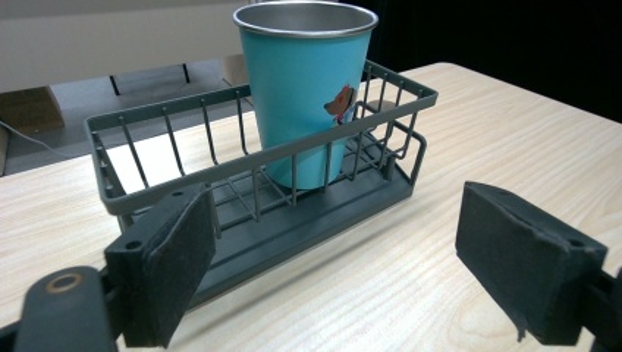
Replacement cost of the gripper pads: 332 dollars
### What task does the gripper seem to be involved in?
Placing or picking up a cup

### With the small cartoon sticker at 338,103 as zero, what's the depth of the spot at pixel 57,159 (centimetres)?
Around 116cm

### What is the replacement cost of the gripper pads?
332 dollars

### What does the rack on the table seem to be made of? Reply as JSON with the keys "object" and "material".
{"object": "rack", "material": "metal"}

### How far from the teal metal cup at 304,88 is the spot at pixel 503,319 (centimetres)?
Around 20cm

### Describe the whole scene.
A dark wire basket sits on a light wood-grain table, with a teal cup standing inside it. Two dark gripper fingers reach in from the lower left and right. Behind the table there is a grey floor on the left and a very dark area on the right.

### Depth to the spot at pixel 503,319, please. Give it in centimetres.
Around 21cm

